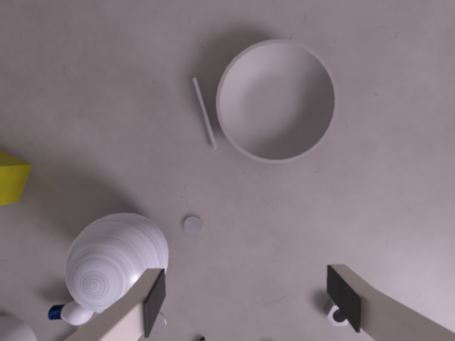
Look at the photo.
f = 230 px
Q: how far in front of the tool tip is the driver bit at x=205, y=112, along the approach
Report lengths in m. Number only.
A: 0.084
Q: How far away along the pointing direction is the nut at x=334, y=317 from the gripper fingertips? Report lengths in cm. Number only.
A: 8.1
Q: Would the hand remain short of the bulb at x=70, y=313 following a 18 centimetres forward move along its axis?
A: Nope.
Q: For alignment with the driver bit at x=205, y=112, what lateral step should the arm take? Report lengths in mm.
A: 28 to the left
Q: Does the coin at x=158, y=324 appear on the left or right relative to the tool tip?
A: left
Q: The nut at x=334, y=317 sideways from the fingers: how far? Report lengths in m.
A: 0.088 to the right
